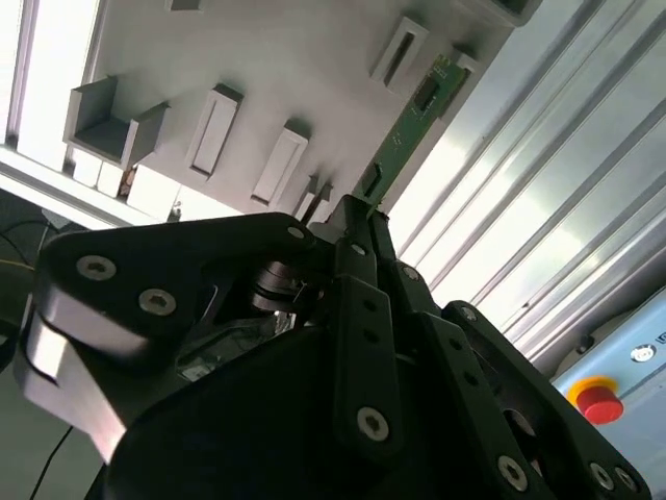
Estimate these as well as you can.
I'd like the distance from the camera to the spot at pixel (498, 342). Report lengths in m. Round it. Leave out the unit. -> 0.11
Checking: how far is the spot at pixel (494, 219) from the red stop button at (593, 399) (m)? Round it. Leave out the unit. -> 0.16
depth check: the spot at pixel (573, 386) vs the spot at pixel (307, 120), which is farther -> spot at pixel (573, 386)
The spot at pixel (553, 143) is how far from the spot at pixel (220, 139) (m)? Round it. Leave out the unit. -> 0.21
